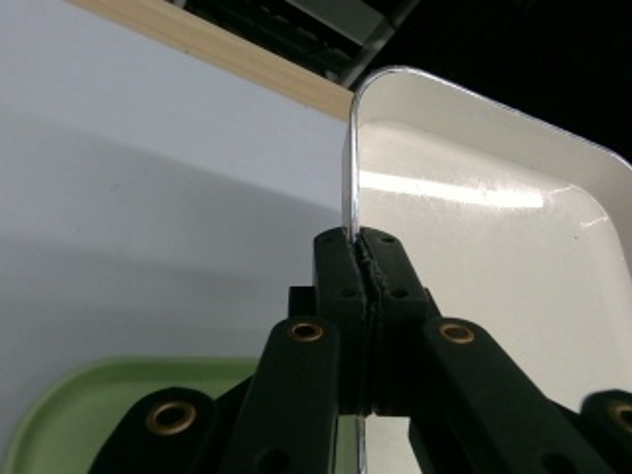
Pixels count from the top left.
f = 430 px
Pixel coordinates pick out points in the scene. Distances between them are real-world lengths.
Input: Can you estimate how far the point at <239, 111> is from the point at <407, 81>?
Output: Around 0.206 m.
Input: Tell me how far into the scene the point at <316, 168> sits, measured from the camera.
Output: Around 0.341 m.
Input: Let me know the depth of the point at <143, 332>.
Output: Around 0.194 m.
Input: Report the depth value at the point at <407, 81>.
Output: Around 0.141 m.
Input: does the point at <239, 111> exceed 0.1 m in distance from the camera
Answer yes or no.
Output: Yes.
